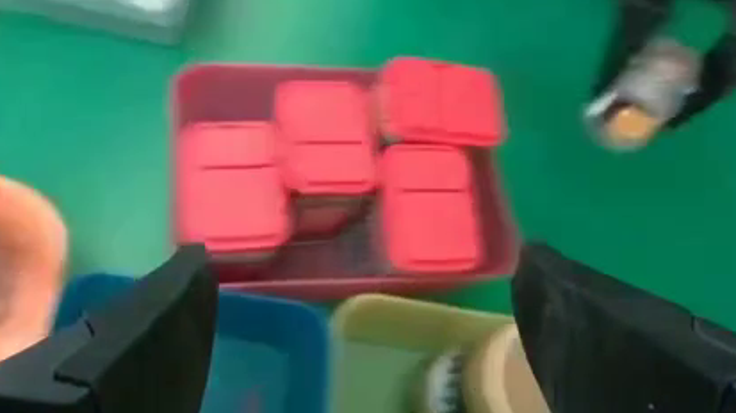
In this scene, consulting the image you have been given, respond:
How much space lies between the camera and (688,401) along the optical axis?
0.067m

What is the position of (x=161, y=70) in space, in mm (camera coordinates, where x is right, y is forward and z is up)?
(-143, 381, 94)

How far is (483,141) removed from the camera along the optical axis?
0.316 meters

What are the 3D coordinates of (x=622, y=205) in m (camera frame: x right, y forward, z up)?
(0.194, 0.465, 0.001)

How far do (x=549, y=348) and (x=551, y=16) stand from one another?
490 mm

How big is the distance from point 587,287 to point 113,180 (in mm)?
322

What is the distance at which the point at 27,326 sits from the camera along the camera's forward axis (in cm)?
29.4

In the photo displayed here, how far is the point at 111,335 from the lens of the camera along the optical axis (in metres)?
0.067

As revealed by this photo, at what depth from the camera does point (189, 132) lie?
27.4 cm

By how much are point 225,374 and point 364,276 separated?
0.097 meters

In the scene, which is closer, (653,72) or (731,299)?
(653,72)

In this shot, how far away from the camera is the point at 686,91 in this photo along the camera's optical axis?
36.3 centimetres

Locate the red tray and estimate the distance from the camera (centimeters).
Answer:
(202, 93), 30.5 centimeters

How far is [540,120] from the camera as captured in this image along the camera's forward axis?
47.3 cm

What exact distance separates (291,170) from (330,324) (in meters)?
0.077

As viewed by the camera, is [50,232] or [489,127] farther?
[489,127]

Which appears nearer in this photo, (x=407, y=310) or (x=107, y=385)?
(x=107, y=385)

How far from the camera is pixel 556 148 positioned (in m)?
0.466
